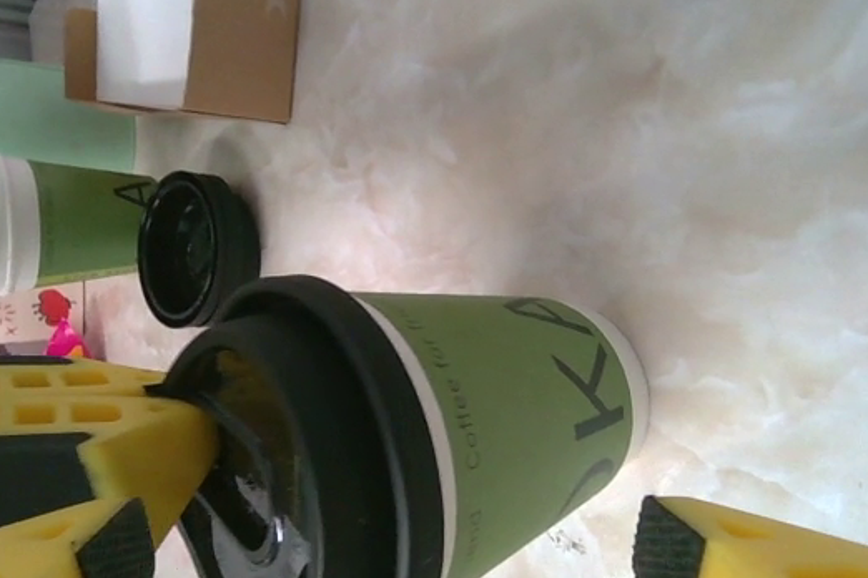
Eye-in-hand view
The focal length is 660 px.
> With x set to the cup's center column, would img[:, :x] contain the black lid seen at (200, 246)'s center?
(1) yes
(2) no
1
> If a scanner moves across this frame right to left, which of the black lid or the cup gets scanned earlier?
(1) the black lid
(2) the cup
2
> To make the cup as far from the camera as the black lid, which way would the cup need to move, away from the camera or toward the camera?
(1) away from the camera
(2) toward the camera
1
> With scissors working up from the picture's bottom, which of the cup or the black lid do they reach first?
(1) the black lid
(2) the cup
2
